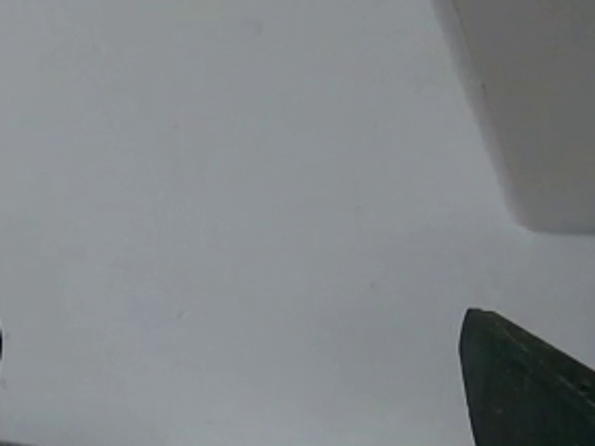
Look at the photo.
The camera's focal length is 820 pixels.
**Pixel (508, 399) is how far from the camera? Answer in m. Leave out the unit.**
0.122

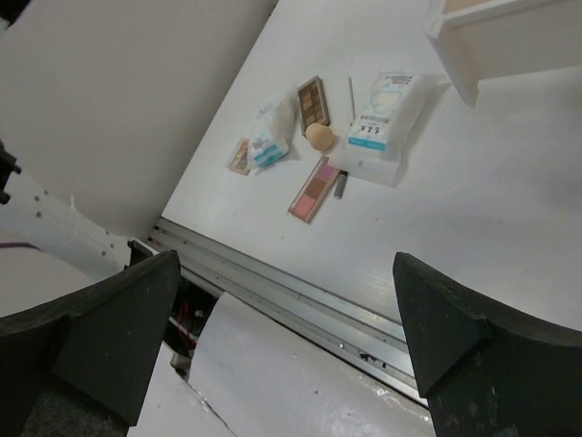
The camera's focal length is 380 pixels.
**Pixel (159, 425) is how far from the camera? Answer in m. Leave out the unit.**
0.582

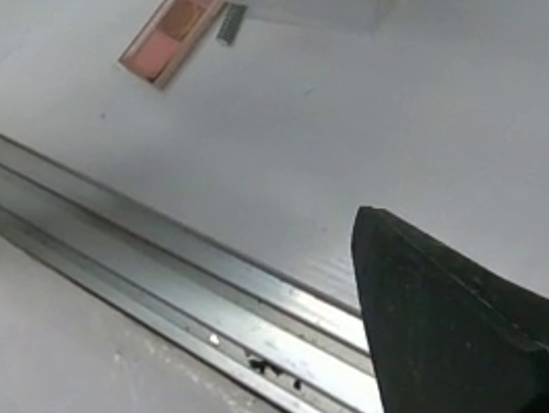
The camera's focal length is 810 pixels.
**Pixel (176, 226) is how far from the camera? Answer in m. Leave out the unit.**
0.529

